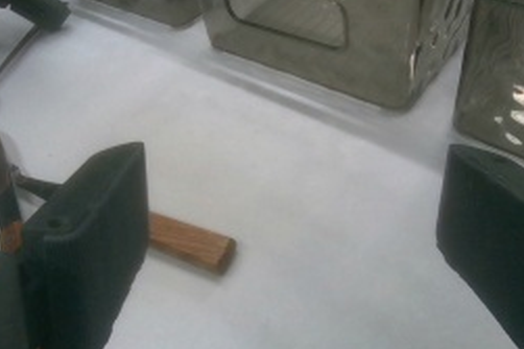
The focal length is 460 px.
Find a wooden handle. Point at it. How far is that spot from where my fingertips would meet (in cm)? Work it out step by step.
Where the fingertips would meet: at (287, 166), depth ≈ 11.2 cm
Wooden handle: at (186, 241), depth ≈ 20.0 cm
Forward = object depth − fingertip depth = 20.0 − 11.2 = 8.8 cm
Right of the fingertips ≈ -3.8 cm
Down from the fingertips ≈ 3.8 cm
Distance = √(forward² + right² + down²) = √(8.8² + (-3.8)² + 3.8²) = 10.3 cm
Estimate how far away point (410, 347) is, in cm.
16.3
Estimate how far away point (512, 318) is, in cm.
7.7
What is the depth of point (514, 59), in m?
0.18
